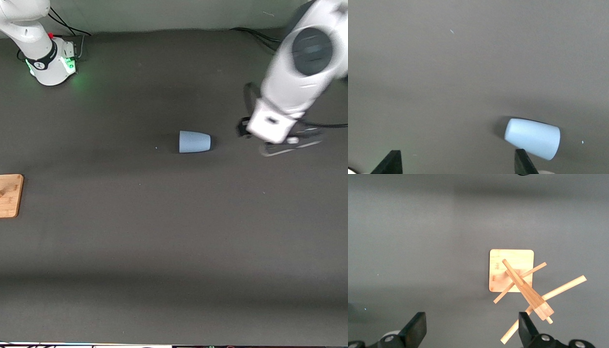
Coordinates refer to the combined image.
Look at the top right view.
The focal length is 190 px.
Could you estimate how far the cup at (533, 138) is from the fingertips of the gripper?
around 11.7 inches

